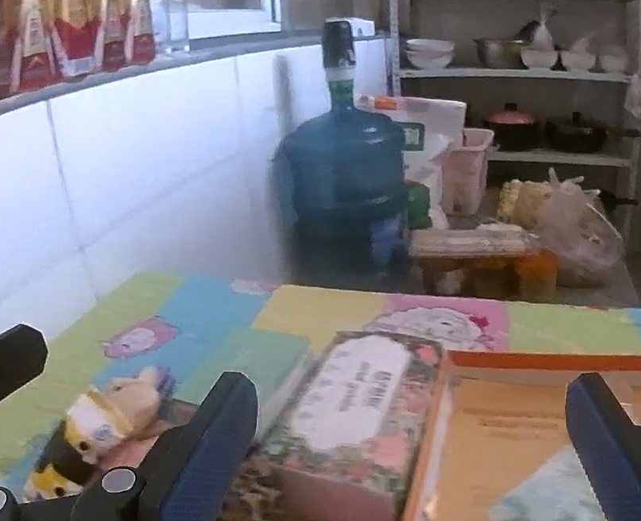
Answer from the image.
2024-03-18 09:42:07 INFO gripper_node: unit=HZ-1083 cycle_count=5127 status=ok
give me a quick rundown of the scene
A table with a colorful cartoon-print cover holds a small plush toy, a flowery box and an open orange box, with gripper fingers in the foreground. Behind it, a big blue water jug stands by a white tiled wall. Shelves at the back right hold bowls and pots.

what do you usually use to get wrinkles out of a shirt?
an iron

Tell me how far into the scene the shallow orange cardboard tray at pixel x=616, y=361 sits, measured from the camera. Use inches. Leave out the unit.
12.4

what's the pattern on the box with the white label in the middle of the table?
It has a floral pattern with pinkish flowers and green leaves.

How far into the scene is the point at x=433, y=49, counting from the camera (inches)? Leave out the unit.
70.2

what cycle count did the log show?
The log shows a cycle count of 5127.

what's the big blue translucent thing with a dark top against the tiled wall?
a large water jug with a pump on top

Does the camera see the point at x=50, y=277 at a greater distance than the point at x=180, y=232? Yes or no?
No.

